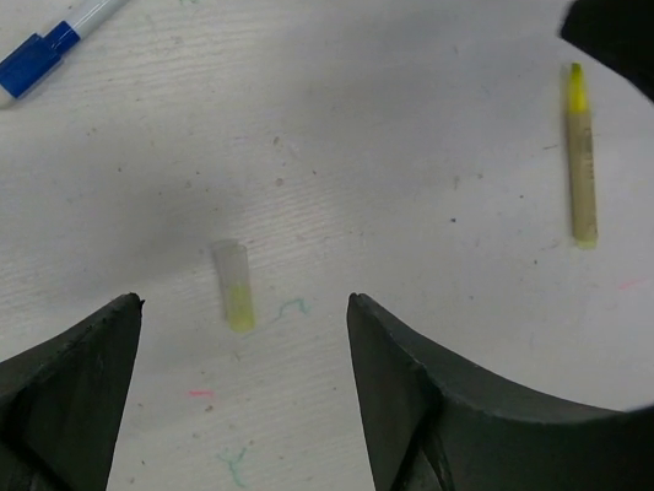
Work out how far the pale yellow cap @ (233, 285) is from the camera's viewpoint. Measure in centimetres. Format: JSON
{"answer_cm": 22.5}
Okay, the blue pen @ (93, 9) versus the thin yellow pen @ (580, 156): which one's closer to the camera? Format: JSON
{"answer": "blue pen"}
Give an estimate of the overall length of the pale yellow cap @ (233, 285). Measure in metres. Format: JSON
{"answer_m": 0.047}
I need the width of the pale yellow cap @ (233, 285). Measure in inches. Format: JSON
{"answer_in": 0.6}
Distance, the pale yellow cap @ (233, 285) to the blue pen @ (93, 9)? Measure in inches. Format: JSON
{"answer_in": 5.1}
